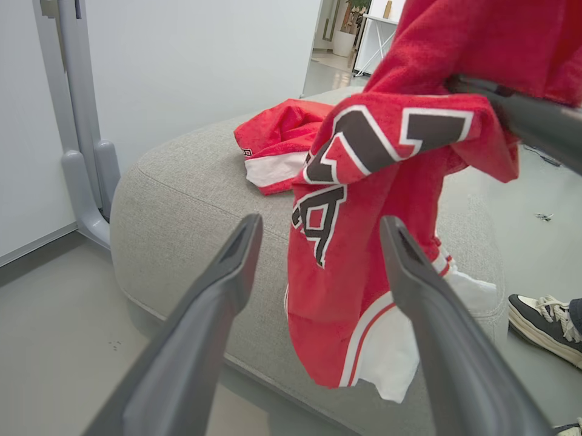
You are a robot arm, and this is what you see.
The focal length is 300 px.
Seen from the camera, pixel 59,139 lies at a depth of 55 centimeters.
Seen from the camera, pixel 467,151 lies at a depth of 13 centimeters.
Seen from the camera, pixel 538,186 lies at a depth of 167 centimeters.
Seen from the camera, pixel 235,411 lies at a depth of 47 centimeters.
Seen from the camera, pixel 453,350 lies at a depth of 6 centimeters.
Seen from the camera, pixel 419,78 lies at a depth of 12 centimeters.
